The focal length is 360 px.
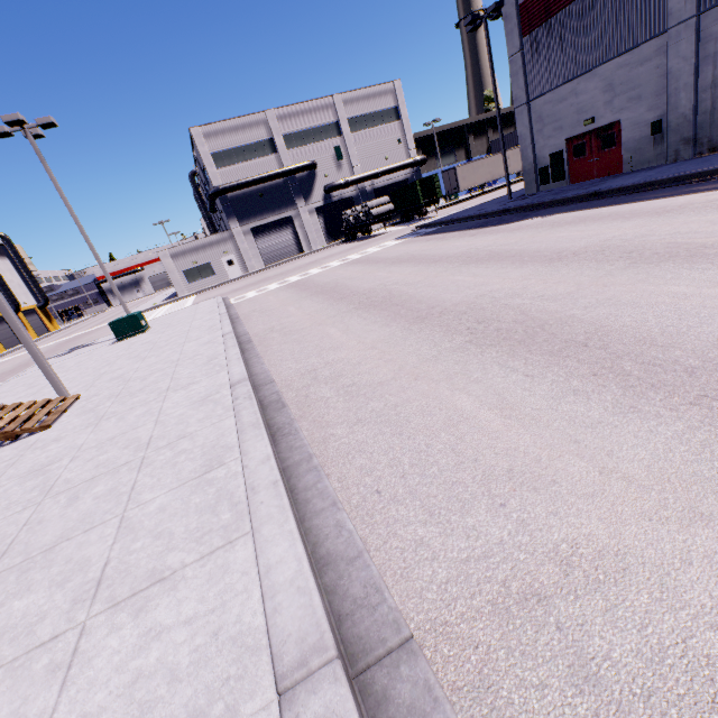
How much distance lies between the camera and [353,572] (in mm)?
2496

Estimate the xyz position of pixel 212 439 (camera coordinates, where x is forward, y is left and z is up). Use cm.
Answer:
(463, 189, -104)

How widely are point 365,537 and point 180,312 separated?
74.1 ft

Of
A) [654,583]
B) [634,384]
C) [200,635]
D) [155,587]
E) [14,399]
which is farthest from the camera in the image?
[14,399]

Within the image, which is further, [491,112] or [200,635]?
[491,112]

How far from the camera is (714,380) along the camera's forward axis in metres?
3.22

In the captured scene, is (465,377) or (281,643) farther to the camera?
(465,377)

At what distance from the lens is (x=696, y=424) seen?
2848mm

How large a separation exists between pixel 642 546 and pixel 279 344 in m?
7.84

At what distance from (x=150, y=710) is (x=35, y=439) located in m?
7.33

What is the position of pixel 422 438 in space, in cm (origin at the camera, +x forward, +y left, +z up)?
(376, -66, -83)

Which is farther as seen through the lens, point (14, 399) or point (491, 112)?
point (491, 112)

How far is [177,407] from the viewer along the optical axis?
6152 mm

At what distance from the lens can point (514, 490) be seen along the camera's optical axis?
2.80 metres

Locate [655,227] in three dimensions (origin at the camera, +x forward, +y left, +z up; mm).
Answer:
(8281, -6845, 3041)

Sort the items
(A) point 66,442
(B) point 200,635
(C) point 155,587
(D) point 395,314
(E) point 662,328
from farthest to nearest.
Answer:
(D) point 395,314 → (A) point 66,442 → (E) point 662,328 → (C) point 155,587 → (B) point 200,635

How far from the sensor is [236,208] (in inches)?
1559

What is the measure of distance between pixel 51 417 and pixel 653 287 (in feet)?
37.6

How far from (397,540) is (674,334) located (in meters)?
3.92

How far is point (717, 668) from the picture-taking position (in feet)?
5.25

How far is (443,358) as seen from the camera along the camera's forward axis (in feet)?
17.6

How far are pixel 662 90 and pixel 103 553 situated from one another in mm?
23400

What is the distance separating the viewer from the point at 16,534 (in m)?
3.96
